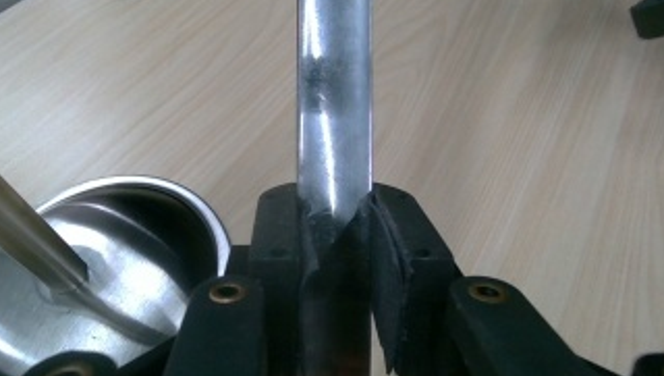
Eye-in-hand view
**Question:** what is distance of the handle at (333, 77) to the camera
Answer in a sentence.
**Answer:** The distance from the camera to the handle at (333, 77) is 9.0 cm.

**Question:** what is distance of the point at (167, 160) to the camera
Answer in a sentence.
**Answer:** The distance from the camera to the point at (167, 160) is 26.1 cm.

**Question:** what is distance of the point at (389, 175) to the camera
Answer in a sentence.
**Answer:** The distance from the camera to the point at (389, 175) is 25.1 cm.

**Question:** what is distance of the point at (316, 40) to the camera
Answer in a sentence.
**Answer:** The distance from the camera to the point at (316, 40) is 9.1 cm.

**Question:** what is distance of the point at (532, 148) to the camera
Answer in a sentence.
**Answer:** The distance from the camera to the point at (532, 148) is 26.1 cm.

